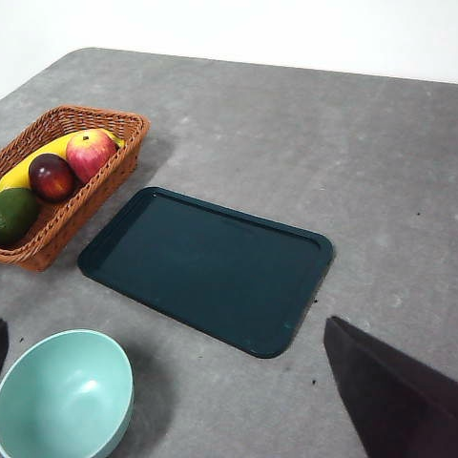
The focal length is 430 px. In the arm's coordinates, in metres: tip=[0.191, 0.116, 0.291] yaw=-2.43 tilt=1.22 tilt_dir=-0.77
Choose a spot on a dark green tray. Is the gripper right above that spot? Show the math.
Dark green tray: pixel (206, 267)
Where the gripper would land: below the picture
Gap right in the picture ≈ -0.014 m
Gap up in the picture ≈ 0.263 m
Picture right, in the arm's axes = (cos(yaw), sin(yaw)) = (cos(-2.43), sin(-2.43)) = (-0.757, -0.653)
Picture up, in the arm's axes = (-sin(yaw), cos(yaw)) = (0.653, -0.757)
Move = gap right × picture right + gap up × picture up = -0.014 × (-0.757, -0.653) + 0.263 × (0.653, -0.757) = (0.182, -0.190) m
Target = tip + move = (0.191, 0.116) + (0.182, -0.190) = (0.373, -0.074) m
Length of the move = √(0.182² + (-0.190)²) = 0.263 m
Lined up (within 0.02 m)? 0.263 ≥ 0.02, so no
